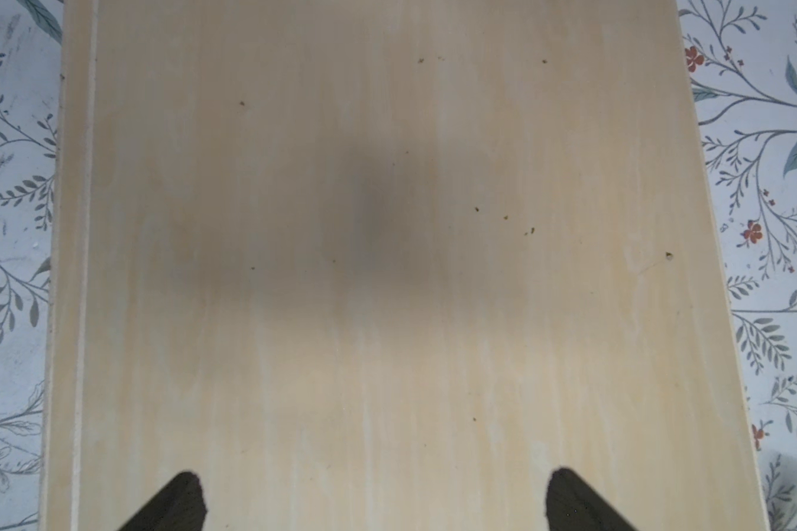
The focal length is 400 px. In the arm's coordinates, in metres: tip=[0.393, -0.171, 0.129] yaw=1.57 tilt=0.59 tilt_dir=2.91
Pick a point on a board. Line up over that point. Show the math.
Board: at (389, 296)
Spot straight below the gripper: (347, 417)
Gap right in the picture ≈ 0.018 m
Gap up in the picture ≈ 0.046 m
Picture right, in the arm's axes = (cos(yaw), sin(yaw)) = (cos(1.57), sin(1.57)) = (0.001, 1.000)
Picture up, in the arm's axes = (-sin(yaw), cos(yaw)) = (-1.000, 0.001)
Move = gap right × picture right + gap up × picture up = 0.018 × (0.001, 1.000) + 0.046 × (-1.000, 0.001) = (-0.046, 0.018) m
Target = tip + move = (0.393, -0.171) + (-0.046, 0.018) = (0.347, -0.153) m
Distance to move = √((-0.046)² + 0.018²) = 0.049 m
Lined up to begin with (within 0.02 m)? 0.049 ≥ 0.02, so no
